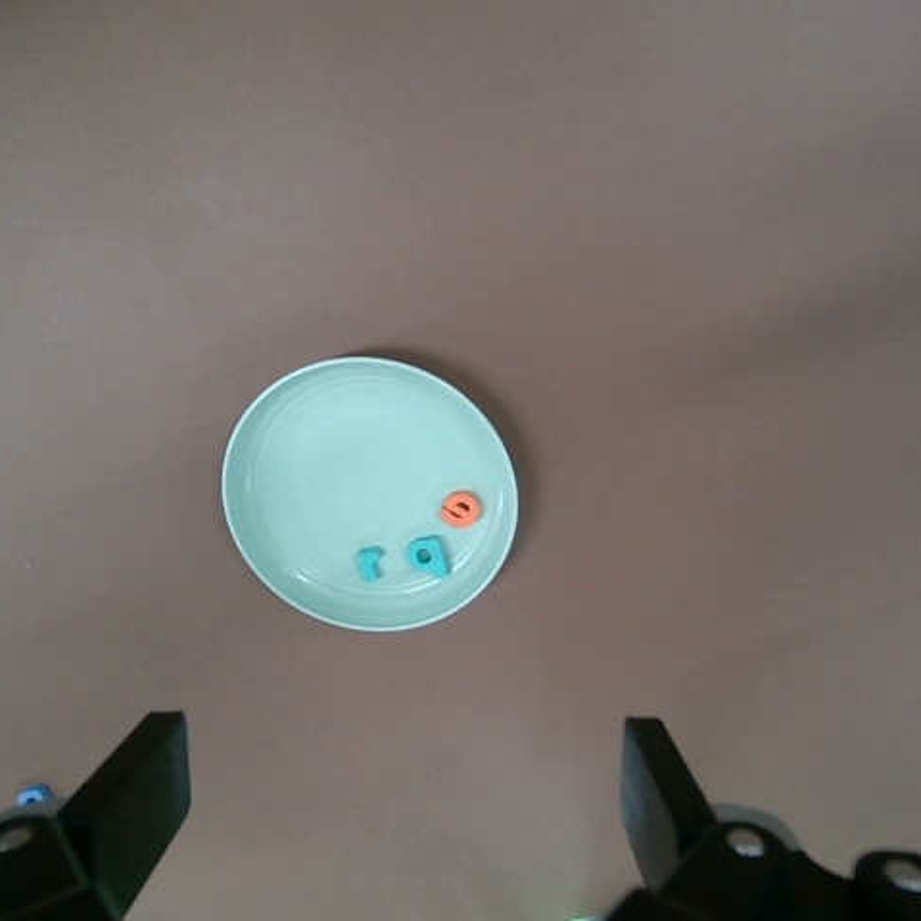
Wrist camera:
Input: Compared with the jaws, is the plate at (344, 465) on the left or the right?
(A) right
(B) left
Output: (B) left
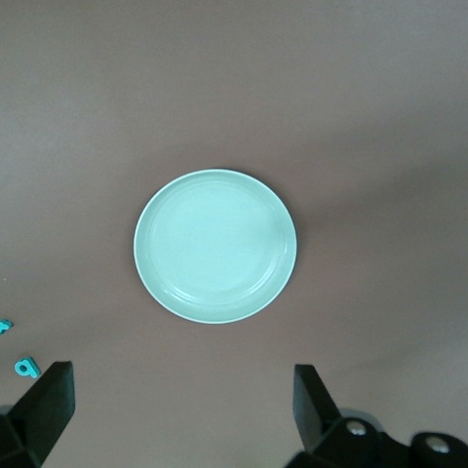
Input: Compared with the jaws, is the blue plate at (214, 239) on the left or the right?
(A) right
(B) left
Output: (A) right
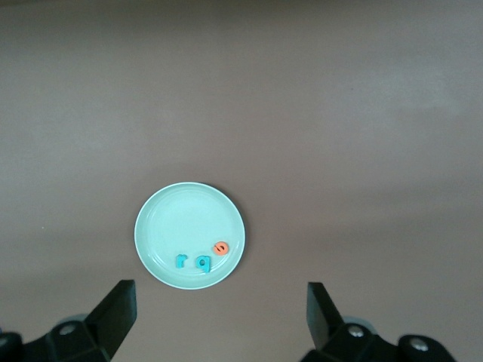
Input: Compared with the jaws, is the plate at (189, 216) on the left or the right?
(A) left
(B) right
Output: (A) left
